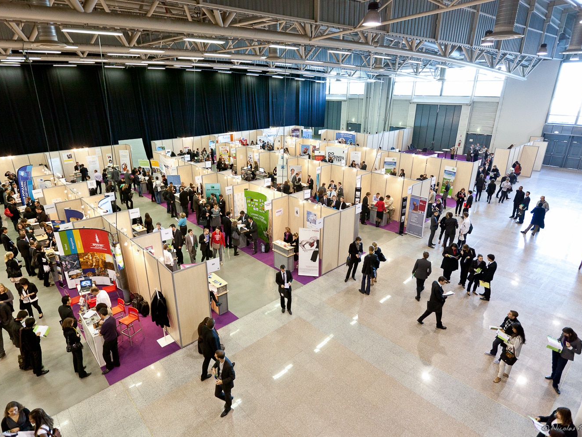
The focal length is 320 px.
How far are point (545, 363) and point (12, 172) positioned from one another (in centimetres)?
2296

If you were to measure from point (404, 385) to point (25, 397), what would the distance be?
6419 mm

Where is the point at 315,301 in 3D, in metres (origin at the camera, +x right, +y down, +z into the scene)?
(0.58, 2.03, 7.80)

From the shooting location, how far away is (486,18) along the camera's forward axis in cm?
1236

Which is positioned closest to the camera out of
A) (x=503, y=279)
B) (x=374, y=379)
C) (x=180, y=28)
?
(x=374, y=379)

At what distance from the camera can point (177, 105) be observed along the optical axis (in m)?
23.7

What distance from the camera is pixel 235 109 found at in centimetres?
2741

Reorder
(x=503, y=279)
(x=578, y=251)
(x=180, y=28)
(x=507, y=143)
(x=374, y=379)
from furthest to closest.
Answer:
(x=507, y=143)
(x=578, y=251)
(x=503, y=279)
(x=180, y=28)
(x=374, y=379)

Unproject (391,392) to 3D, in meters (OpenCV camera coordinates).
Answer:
(1.67, 2.91, 5.40)

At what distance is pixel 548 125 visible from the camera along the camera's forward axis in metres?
21.4

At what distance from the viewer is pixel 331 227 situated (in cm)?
876

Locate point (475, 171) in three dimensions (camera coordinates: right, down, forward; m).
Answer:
(8.53, -2.18, 15.08)

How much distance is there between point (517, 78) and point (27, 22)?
24353mm

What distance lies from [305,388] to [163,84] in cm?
2318

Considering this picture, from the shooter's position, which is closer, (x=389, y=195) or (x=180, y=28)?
(x=180, y=28)

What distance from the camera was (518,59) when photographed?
17.2 metres

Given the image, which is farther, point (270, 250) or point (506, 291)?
point (270, 250)

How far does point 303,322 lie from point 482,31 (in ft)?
41.8

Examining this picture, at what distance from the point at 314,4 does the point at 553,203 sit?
14.0 m

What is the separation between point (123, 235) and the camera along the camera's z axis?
7508 mm

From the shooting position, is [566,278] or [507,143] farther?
[507,143]

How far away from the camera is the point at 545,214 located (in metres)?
11.8

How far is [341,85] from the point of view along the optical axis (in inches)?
1363
